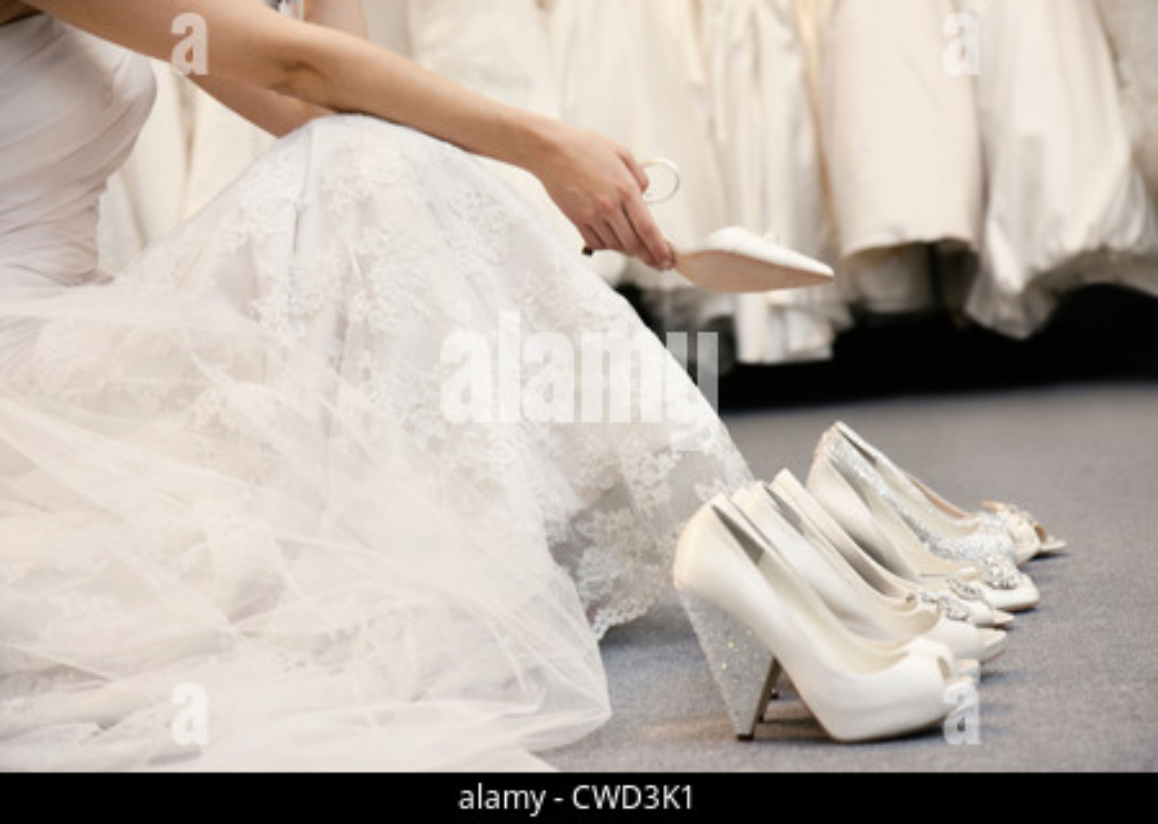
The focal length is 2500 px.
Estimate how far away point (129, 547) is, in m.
1.808
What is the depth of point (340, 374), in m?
1.945
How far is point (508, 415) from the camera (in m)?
1.941
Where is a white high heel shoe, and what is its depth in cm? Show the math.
Pixel: (796, 639)
Edge pixels: (678, 557), (927, 727)
Span in the image = sqrt((927 - 678)^2 + (727 - 557)^2) = 301 px
Physical span ≈ 21.0 cm
Distance = focal length * physical span / span in the image = 2500 * 21.0 / 301 = 174.4 cm
